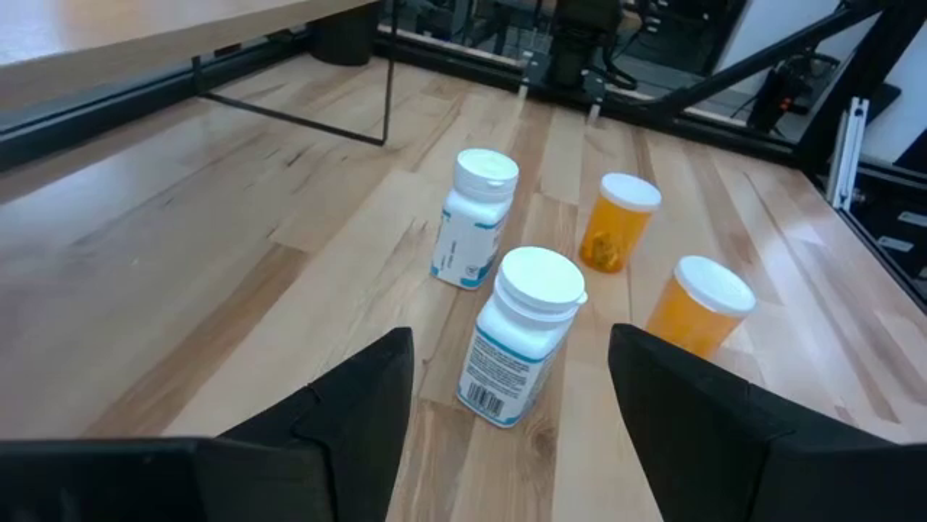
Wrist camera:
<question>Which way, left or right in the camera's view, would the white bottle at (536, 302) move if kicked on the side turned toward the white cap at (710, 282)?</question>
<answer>Left</answer>
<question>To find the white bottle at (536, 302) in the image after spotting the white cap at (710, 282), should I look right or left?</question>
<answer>Left</answer>
